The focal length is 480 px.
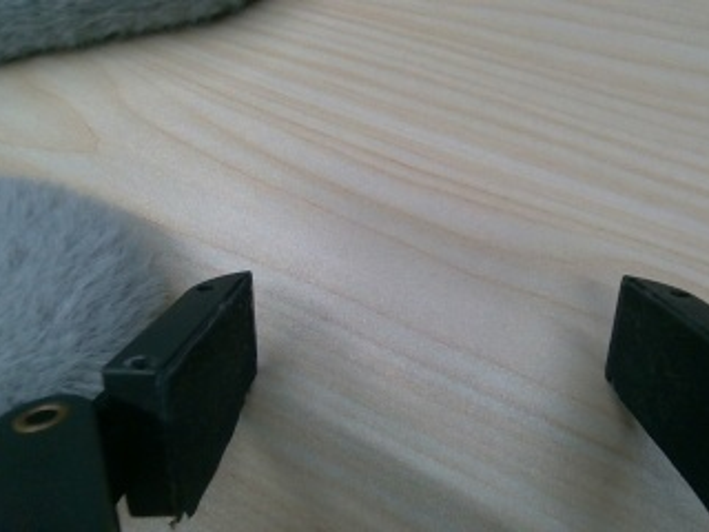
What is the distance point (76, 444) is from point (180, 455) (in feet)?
0.044

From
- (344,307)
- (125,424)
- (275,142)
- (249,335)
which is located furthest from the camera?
(275,142)

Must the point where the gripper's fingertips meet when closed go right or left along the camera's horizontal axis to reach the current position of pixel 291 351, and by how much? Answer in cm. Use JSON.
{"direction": "left", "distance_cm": 3.0}

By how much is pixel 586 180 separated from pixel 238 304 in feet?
0.323

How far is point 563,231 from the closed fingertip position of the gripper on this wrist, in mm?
42

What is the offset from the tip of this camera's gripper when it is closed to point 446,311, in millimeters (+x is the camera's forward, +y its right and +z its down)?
(0, 6, 4)

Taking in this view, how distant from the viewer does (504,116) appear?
0.140m

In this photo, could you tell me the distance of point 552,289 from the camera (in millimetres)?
113

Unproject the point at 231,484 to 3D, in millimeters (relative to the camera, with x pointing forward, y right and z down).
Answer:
(98, -24, 44)

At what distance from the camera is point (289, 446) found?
100mm

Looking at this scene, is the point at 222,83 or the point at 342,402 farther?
the point at 222,83

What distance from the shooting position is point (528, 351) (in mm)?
106

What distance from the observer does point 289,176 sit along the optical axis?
5.26 inches

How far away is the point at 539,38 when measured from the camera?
155 mm

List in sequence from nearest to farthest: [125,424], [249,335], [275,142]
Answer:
[125,424], [249,335], [275,142]

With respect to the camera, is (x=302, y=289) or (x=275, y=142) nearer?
(x=302, y=289)

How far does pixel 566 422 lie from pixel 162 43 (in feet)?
0.542

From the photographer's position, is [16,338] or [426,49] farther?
[426,49]

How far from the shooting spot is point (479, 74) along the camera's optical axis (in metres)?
0.149

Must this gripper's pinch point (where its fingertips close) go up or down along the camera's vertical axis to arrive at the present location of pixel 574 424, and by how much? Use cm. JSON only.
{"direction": "down", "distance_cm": 2.7}

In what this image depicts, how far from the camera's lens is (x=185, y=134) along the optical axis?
14.3 centimetres

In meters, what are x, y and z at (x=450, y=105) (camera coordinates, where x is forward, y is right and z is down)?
(0.144, 0.029, -0.048)

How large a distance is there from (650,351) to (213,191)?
0.109 m

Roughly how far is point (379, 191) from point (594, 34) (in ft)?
0.316

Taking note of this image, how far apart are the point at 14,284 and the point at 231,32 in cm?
11.1

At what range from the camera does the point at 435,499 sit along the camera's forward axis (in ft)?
0.307

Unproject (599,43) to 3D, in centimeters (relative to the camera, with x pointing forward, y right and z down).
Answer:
(15.2, 8.0, -7.3)
